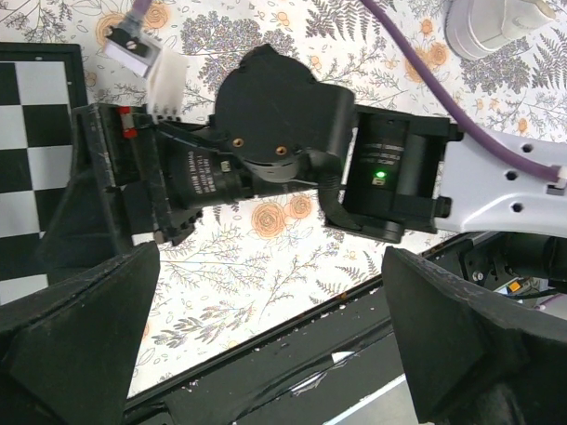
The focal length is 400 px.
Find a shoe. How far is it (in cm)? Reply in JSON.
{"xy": [499, 10], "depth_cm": 47.2}
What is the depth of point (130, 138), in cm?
25.8
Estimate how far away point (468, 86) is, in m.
0.559
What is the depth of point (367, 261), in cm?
49.1
